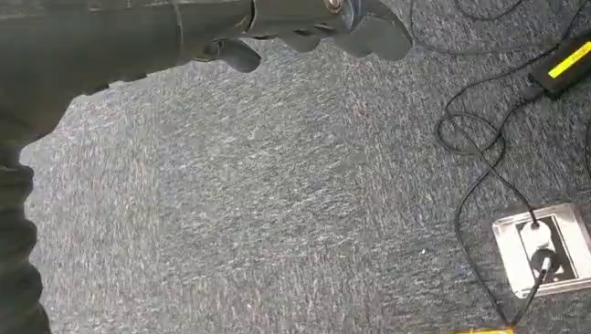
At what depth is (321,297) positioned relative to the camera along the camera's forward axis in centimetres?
65.0

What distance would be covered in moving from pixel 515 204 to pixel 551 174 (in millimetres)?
63

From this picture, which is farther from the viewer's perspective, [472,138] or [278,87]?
[278,87]

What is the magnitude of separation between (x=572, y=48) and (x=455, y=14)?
202mm

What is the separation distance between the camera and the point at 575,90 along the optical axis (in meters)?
0.531

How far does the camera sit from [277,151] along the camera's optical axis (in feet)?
2.590

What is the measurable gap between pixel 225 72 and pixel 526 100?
2.113 feet

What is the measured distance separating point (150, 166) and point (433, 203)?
0.686m

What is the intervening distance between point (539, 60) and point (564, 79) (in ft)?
0.199

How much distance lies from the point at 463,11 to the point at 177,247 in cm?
72.5

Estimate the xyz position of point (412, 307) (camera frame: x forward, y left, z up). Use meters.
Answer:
(0.568, -0.175, -0.211)

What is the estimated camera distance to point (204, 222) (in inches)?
32.91

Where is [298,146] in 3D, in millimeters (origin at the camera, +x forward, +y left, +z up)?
(765, -7, 39)

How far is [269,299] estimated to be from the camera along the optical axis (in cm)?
70.1

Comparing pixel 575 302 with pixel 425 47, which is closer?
pixel 575 302

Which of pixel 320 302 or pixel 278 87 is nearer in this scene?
pixel 320 302

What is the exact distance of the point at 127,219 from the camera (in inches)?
37.88

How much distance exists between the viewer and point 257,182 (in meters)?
0.791

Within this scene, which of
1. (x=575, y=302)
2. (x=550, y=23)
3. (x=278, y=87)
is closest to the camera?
(x=575, y=302)

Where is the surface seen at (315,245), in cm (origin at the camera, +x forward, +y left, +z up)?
(68.3, -3.6, -13.9)

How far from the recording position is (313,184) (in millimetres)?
721

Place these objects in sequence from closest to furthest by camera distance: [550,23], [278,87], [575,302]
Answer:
[575,302] < [550,23] < [278,87]

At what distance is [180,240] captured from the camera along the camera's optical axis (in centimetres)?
85.6
